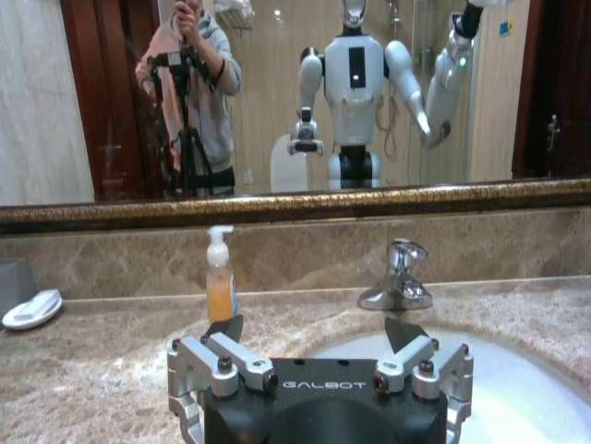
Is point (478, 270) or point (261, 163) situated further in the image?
point (261, 163)

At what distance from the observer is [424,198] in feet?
1.707

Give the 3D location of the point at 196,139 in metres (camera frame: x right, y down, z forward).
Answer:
(-0.457, -0.282, 1.306)

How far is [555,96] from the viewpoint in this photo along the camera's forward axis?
1290 millimetres

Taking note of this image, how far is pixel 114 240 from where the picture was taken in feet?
1.818

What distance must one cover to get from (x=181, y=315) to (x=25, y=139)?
66.8 cm

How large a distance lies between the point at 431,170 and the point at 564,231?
1824mm

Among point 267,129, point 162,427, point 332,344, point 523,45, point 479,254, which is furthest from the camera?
point 267,129

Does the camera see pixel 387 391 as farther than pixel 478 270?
No

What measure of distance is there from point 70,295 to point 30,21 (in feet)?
2.145

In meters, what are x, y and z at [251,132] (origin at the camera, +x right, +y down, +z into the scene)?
(-0.391, -0.556, 2.397)

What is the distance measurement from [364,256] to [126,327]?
1.381 feet

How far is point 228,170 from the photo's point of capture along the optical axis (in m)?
1.382

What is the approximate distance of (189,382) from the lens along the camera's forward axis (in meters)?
0.137

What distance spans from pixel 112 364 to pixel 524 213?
69.0cm

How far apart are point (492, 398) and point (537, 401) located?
4.6 centimetres

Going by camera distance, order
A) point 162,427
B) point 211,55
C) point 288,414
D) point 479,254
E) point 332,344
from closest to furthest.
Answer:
point 288,414 → point 162,427 → point 332,344 → point 479,254 → point 211,55

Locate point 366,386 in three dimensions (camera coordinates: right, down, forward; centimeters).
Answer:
(2.5, 4.5, 11.1)

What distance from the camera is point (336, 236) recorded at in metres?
0.540

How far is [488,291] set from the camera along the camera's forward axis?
0.522 meters

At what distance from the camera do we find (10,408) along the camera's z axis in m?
0.366

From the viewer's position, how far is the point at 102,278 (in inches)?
22.39

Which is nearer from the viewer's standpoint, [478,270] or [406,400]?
[406,400]
